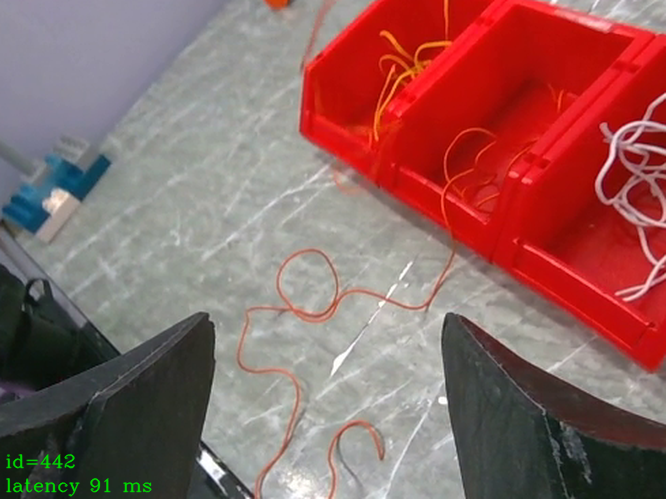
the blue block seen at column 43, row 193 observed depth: 666 mm.
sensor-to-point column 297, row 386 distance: 415 mm.
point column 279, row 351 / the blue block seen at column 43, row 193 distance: 415 mm.
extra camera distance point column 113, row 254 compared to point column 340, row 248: 130 mm.
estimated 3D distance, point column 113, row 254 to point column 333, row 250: 275 mm.
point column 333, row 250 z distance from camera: 470 mm.
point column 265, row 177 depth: 554 mm.
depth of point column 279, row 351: 441 mm.
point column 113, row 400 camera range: 86 mm.
